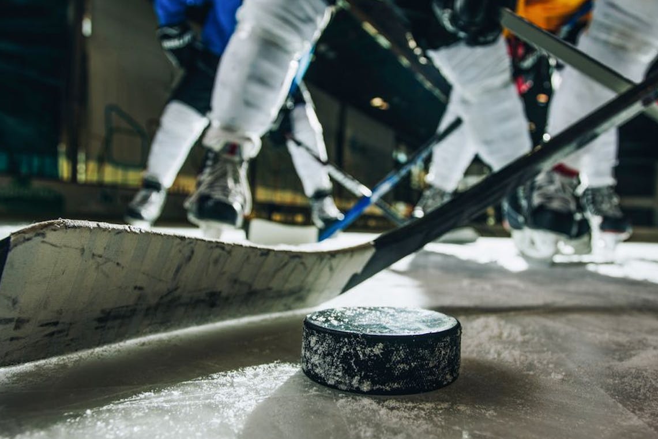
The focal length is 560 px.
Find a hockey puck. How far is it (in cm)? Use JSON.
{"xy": [381, 348], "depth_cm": 31.4}
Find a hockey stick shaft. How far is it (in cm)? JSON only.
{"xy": [586, 131], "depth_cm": 52.5}
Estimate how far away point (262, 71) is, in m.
0.695
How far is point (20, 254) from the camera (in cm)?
29.1
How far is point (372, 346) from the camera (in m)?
0.314
